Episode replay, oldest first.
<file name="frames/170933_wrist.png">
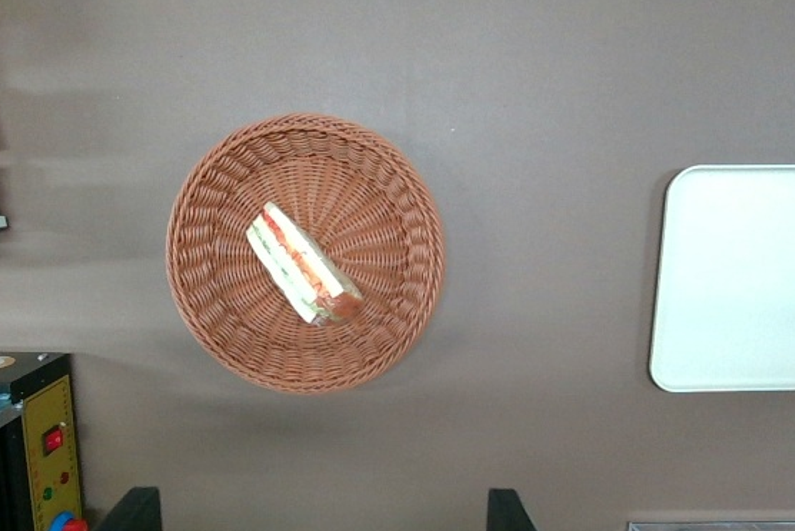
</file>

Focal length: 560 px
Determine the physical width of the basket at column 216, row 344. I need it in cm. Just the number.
29.1
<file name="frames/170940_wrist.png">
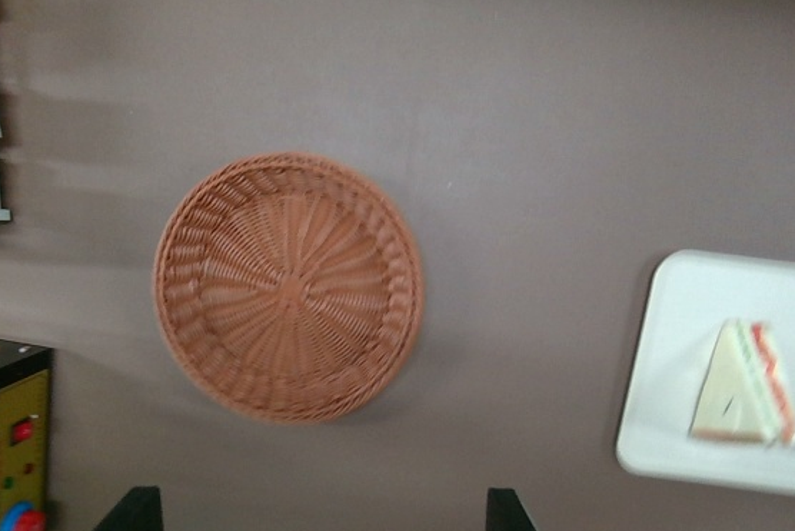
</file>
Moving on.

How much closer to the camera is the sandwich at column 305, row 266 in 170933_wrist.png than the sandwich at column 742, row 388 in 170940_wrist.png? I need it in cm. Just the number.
10.9
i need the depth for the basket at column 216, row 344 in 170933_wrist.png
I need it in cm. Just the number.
60.6
